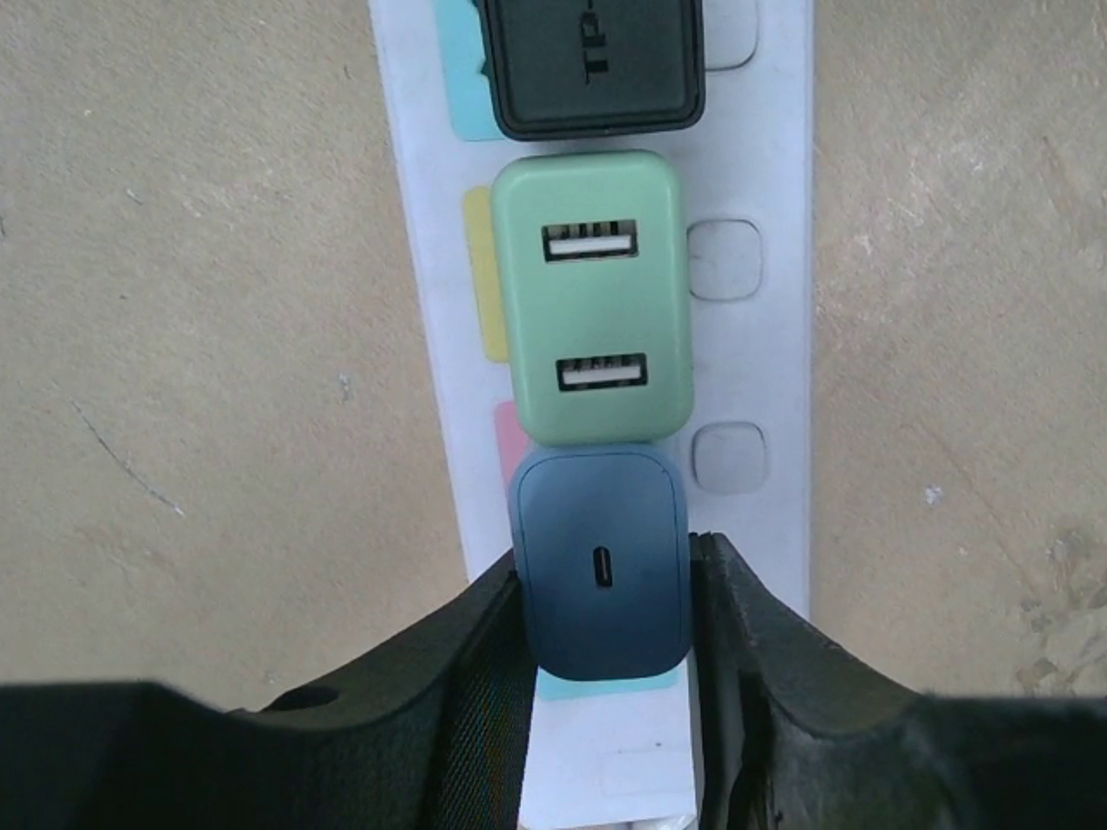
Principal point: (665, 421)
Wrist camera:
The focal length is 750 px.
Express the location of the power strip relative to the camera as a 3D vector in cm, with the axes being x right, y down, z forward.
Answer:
(-1.4, 8.4, 18.5)
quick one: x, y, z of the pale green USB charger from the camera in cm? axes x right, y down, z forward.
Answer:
(-1.2, -3.1, 10.9)
